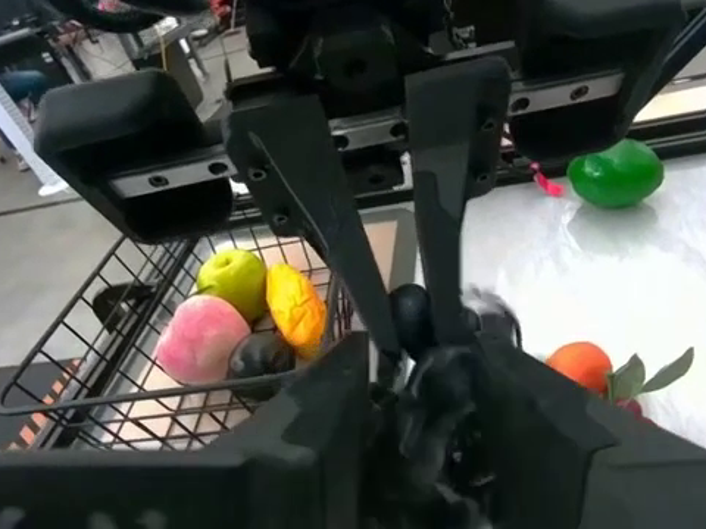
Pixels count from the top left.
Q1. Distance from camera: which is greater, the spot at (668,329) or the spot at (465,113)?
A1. the spot at (668,329)

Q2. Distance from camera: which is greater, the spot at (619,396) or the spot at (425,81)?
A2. the spot at (619,396)

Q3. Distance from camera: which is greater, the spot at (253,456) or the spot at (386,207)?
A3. the spot at (386,207)

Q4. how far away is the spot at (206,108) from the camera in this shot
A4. 3878 mm

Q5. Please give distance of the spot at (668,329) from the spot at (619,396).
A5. 94 mm

